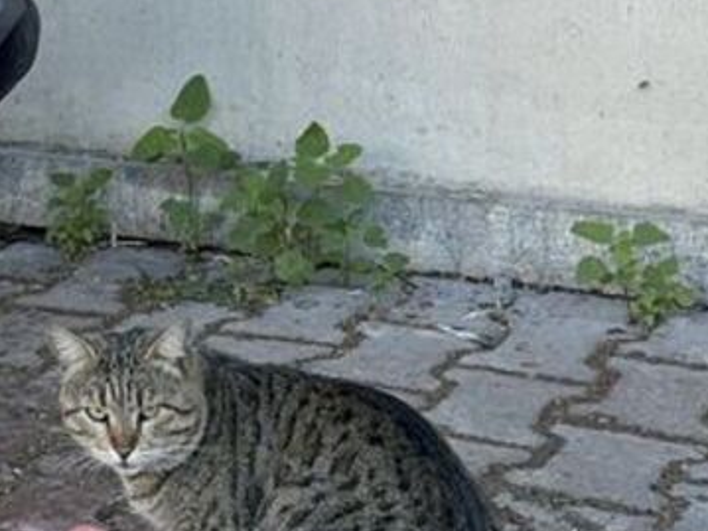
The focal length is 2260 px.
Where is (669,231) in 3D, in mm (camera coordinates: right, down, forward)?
(624, -69, 4612)

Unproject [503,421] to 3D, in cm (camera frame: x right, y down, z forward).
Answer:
(26, 27, 402)

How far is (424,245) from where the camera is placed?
4797mm

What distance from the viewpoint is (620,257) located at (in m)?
4.59

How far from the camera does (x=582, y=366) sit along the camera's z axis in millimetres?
4306

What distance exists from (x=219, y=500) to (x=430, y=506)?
13.1 inches

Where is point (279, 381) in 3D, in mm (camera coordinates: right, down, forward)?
(-108, 167, 3278)

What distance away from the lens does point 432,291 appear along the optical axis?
15.5 ft

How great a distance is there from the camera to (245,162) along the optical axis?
4.93 metres

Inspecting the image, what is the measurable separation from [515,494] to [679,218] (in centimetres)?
109

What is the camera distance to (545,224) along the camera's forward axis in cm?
469

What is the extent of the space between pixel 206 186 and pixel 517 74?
747 millimetres

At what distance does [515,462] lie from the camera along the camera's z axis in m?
3.83

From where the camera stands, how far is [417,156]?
189 inches

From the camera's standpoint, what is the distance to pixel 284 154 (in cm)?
491

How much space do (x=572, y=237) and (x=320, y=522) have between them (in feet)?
5.86
